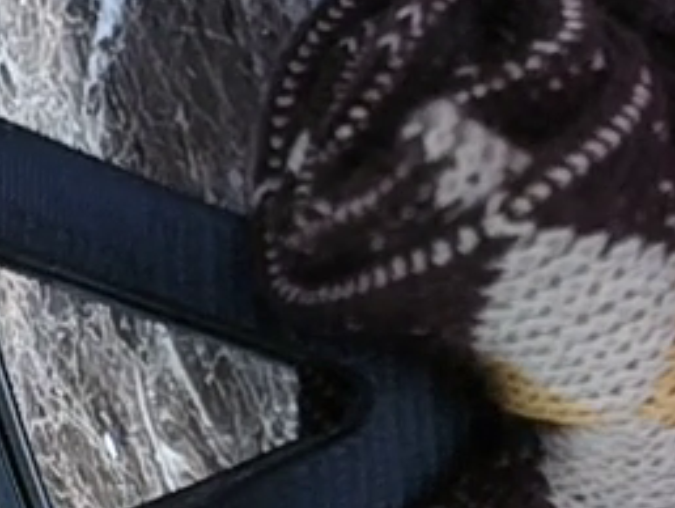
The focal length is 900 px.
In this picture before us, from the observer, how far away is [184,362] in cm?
14.8

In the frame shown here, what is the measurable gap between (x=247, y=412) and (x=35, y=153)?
7.8 centimetres

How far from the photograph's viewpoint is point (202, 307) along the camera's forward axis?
0.075 meters

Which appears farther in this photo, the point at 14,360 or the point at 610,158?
the point at 14,360

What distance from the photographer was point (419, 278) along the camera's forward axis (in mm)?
61

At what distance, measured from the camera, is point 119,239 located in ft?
0.239

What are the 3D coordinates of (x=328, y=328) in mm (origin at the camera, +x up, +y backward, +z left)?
(-6, -71, 1)

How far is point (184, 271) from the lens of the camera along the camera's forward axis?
0.075m

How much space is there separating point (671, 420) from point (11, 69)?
0.466 feet

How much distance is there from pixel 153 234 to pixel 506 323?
3.1cm

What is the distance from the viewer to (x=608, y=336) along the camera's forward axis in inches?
2.45

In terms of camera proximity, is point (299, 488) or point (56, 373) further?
point (56, 373)

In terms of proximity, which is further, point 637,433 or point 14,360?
point 14,360

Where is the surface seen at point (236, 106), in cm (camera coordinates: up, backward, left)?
(2.0, -12.2, 1.4)

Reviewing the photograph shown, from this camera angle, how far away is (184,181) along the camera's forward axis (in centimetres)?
13.5

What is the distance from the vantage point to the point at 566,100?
60 millimetres

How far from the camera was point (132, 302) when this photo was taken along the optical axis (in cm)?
7.4

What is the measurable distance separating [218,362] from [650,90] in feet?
0.308

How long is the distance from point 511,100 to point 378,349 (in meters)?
0.027

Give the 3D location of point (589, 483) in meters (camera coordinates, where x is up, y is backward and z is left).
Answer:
(-0.018, -0.067, -0.020)
